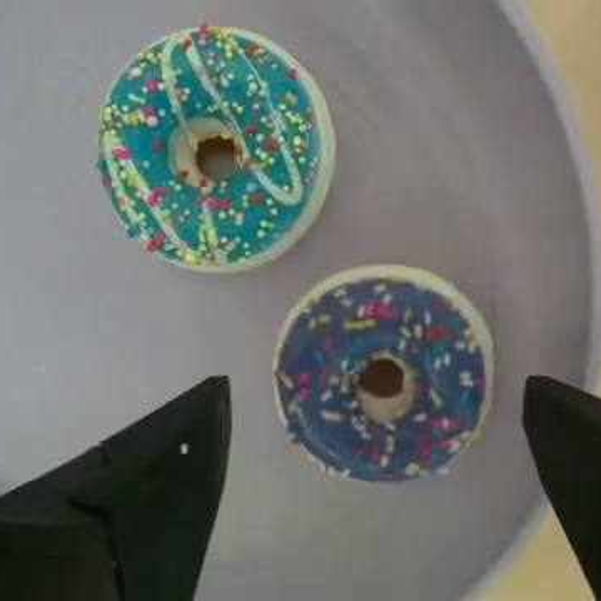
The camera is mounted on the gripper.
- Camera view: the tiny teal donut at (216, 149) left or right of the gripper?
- That's left.
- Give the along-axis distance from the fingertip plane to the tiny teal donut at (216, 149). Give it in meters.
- Approx. 0.017 m.
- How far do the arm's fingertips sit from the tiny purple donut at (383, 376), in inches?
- It measures 0.2 in.
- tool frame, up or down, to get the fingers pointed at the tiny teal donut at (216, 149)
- You'd move up.
